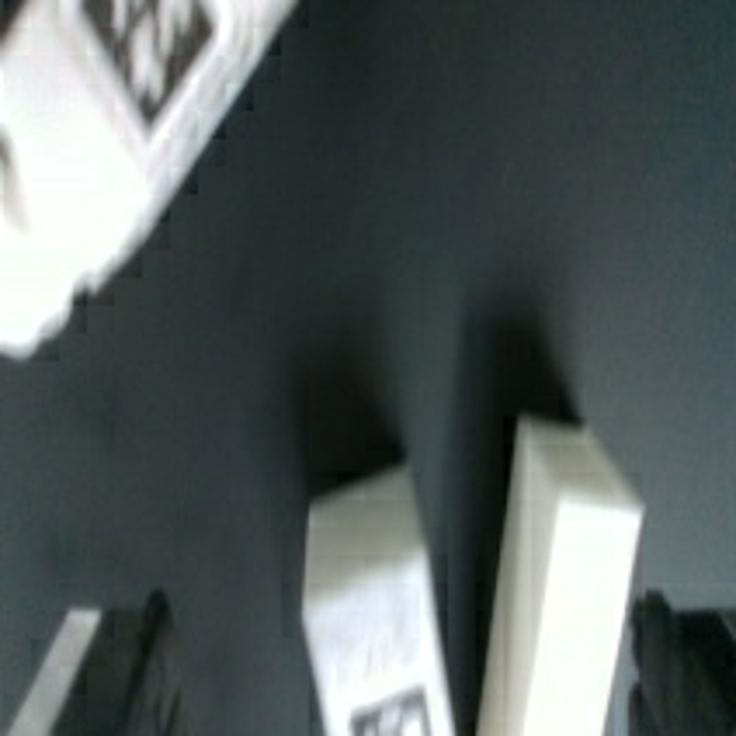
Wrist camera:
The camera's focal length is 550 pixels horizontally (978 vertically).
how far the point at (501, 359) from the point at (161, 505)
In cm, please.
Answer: 9.9cm
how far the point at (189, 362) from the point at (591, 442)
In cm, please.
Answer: 11.1cm
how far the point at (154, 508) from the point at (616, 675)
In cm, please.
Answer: 14.5cm
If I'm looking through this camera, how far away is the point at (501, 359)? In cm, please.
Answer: 15.4cm
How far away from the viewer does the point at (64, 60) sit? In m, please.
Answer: 0.107m
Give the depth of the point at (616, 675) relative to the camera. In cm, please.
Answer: 17.7cm
